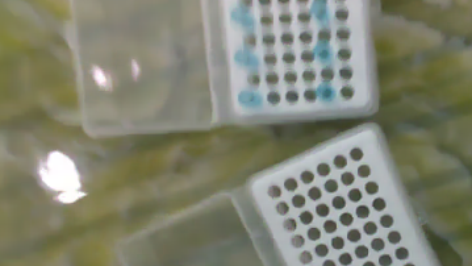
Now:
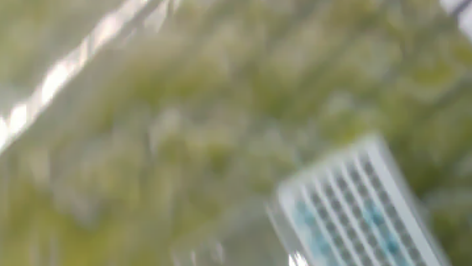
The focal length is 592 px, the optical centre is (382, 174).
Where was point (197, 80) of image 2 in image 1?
out of view
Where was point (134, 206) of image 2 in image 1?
out of view
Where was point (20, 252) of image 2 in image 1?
out of view
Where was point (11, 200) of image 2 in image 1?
out of view
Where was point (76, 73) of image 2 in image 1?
out of view
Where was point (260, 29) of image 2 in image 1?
out of view
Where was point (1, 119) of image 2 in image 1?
out of view
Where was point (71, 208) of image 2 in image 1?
out of view
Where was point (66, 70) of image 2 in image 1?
out of view
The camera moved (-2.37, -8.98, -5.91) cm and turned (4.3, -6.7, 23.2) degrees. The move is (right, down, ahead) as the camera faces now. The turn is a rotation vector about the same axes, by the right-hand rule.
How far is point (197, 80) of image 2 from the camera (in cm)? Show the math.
Match in image 1: out of view, so can't triangulate
Estimated depth ≈ 46.4 cm
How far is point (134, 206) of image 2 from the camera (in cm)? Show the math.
Match in image 1: out of view, so can't triangulate
Estimated depth ≈ 47.5 cm
